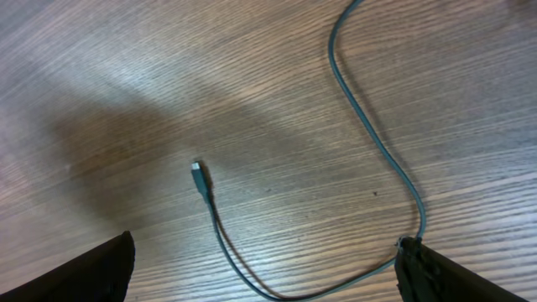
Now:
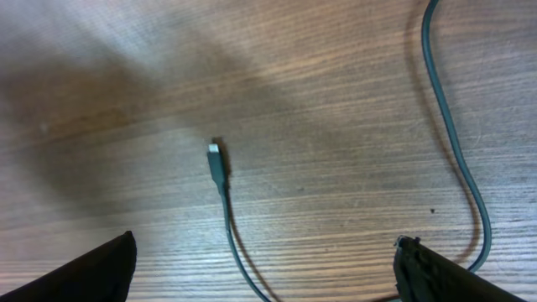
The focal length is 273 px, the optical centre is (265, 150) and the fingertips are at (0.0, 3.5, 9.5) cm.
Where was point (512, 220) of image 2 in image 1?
[439, 192]
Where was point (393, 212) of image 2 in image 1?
[345, 199]
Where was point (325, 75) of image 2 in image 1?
[269, 97]
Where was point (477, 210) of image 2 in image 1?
[408, 188]
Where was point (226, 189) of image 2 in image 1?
[211, 198]
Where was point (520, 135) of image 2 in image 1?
[425, 123]
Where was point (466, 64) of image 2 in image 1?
[371, 74]
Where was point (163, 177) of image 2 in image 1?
[161, 195]
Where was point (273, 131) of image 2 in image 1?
[239, 146]
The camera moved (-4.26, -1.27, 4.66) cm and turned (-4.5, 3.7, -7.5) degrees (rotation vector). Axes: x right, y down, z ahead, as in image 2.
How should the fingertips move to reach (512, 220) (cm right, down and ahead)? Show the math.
Match in image 1: (439, 192)
Lens distortion: small
Corrected for the turn = (439, 192) rotated by (4.5, -3.7, 7.5) degrees = (408, 189)
Disparity in x = 408 - 512 = -104 px
Pixels from centre = 408 - 265 = 143 px
Depth = (focal length * move right - pixels from centre * move ahead) / disparity = (273 * (-4.26) - 143 * 4.66) / (-104) = (-1162.98 - 666.38) / (-104) = -1829.36 / (-104) = 17.6 cm
Right of the camera: about 16.1 cm
Down from the camera: about 4.6 cm
Offset = (right, down, depth) - fingertips = (16.1, 4.6, 17.6) - (0.0, 3.5, 9.5) = (16.1, 1.1, 8.1) cm
Is that point where the fingertips would close? no
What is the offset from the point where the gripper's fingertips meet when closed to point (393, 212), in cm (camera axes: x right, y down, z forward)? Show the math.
Match in image 1: (345, 199)
Lens distortion: small
Corrected for the turn = (345, 199) rotated by (4.5, -3.7, 7.5) degrees = (320, 185)
Disparity in x = 320 - 393 = -73 px
Pixels from centre = 320 - 265 = 55 px
Depth = (focal length * move right - pixels from centre * move ahead) / disparity = (273 * (-4.26) - 55 * 4.66) / (-73) = (-1162.98 - 256.3) / (-73) = -1419.28 / (-73) = 19.4 cm
Right of the camera = (x - centre x) * depth / focal length = (393 - 265) * 19.4 / 273 = 9.1 cm
Down from the camera = (y - centre y) * depth / focal length = (212 - 150) * 19.4 / 273 = 4.4 cm
Offset = (right, down, depth) - fingertips = (9.1, 4.4, 19.4) - (0.0, 3.5, 9.5) = (9.1, 0.9, 9.9) cm
Is that point where the fingertips would close? no
